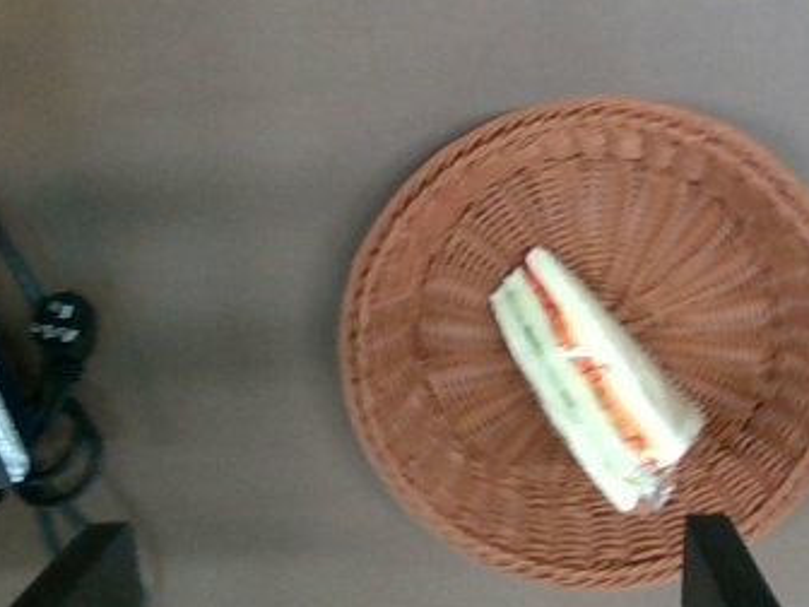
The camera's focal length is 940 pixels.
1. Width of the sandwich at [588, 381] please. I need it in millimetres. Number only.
61
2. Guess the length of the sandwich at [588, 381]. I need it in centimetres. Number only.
14.3
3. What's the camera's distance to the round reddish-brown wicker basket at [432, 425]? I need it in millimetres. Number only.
577
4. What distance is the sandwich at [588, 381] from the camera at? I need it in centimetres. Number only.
49.3
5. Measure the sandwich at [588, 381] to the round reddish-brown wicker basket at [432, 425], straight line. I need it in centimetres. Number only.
13.1
